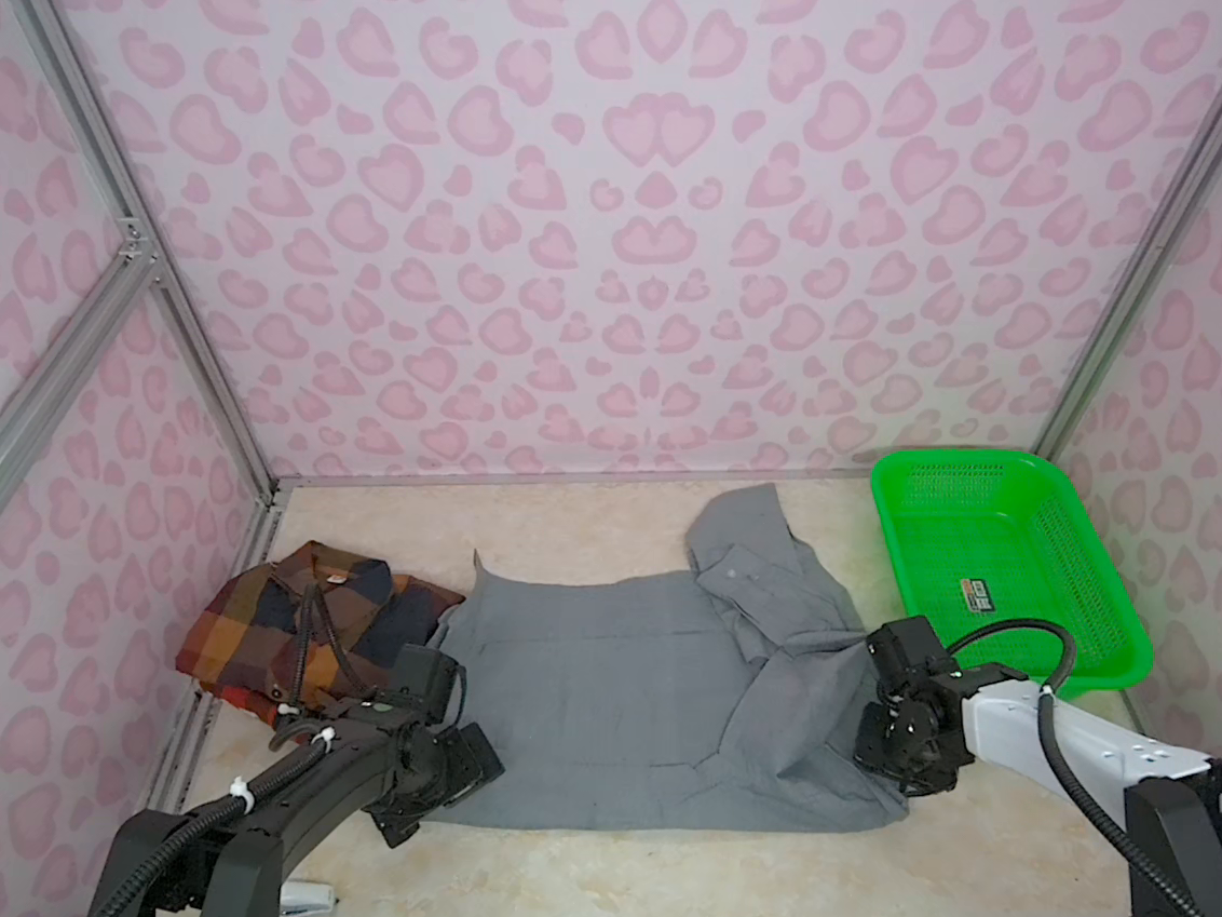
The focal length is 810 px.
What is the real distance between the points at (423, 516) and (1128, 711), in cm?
98.5
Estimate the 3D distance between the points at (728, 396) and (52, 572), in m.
0.84
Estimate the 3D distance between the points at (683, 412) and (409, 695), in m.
0.62
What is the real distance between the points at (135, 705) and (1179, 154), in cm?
135.5
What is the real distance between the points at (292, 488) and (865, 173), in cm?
90.5
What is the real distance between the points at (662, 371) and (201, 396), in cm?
62.6
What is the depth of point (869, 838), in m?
0.88
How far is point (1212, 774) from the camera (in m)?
0.49
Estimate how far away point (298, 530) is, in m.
1.18
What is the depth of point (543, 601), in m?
1.08
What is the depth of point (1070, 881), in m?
0.85
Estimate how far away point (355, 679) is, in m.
0.85
